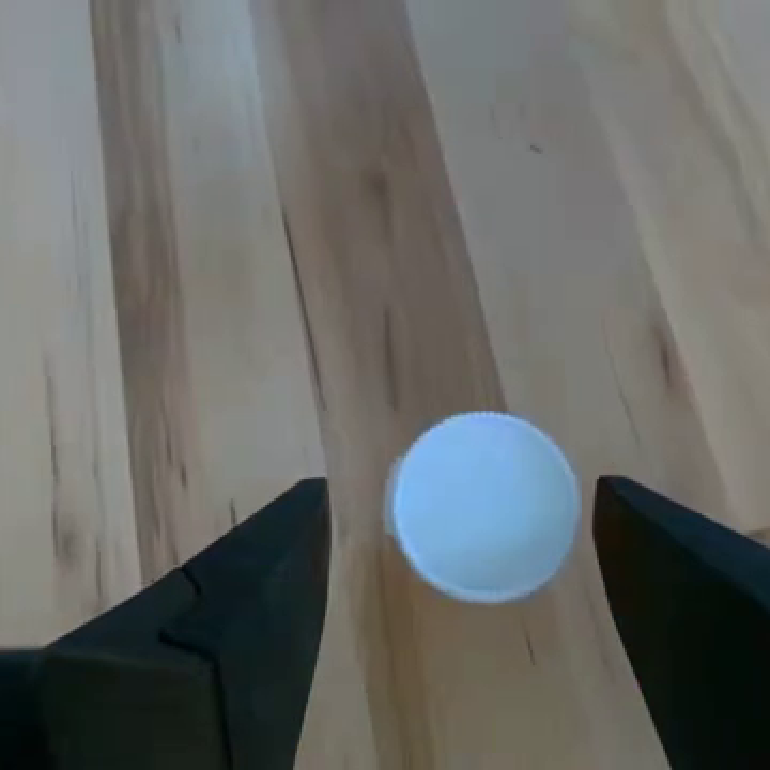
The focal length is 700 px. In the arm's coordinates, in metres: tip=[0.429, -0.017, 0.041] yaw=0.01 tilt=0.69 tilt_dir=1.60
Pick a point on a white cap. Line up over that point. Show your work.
White cap: at (484, 507)
Going straight down, the gripper lands at: (473, 506)
Gap right in the image ≈ 0.000 m
Gap up in the image ≈ -0.002 m
Image right, in the arm's axes = (cos(yaw), sin(yaw)) = (cos(0.01), sin(0.01)) = (1.000, 0.010)
Image up, in the arm's axes = (-sin(yaw), cos(yaw)) = (-0.010, 1.000)
Move = gap right · image right + gap up · image up = 0.000 · (1.000, 0.010) + (-0.002) · (-0.010, 1.000) = (0.000, -0.002) m
New position = tip + move = (0.429, -0.017) + (0.000, -0.002) = (0.429, -0.019) m
Distance to move = √(0.000² + (-0.002)²) = 0.002 m
Lined up before the move (within 0.02 m)? 0.002 < 0.02, so yes
